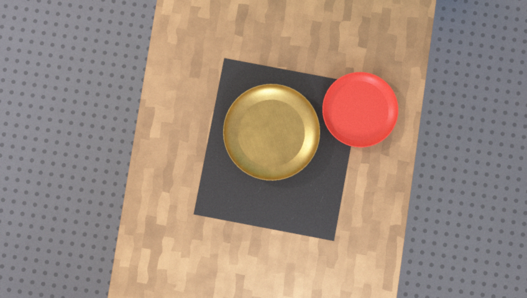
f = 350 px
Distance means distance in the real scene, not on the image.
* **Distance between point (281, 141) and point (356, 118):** 0.217 m
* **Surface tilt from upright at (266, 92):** 56°
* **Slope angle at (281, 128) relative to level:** 0°
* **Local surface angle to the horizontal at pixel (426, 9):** 0°
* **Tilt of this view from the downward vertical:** 2°
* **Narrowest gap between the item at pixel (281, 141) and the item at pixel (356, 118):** 0.018 m
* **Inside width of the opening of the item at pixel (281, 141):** 0.255 m
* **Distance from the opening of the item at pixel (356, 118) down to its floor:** 0.020 m
